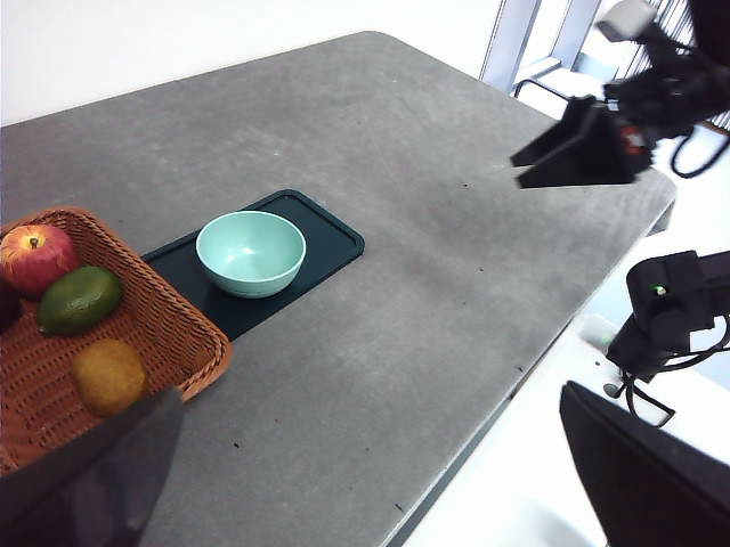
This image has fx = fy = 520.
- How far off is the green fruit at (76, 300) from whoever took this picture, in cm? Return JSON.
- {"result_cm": 49.6}
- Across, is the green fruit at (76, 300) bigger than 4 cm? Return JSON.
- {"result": true}
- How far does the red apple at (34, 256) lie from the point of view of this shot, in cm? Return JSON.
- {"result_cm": 50.1}
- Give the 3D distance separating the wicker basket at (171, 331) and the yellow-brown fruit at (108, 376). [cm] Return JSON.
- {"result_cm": 7.9}
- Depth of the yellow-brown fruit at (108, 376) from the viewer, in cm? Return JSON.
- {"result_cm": 44.7}
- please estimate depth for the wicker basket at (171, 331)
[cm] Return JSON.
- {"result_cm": 51.4}
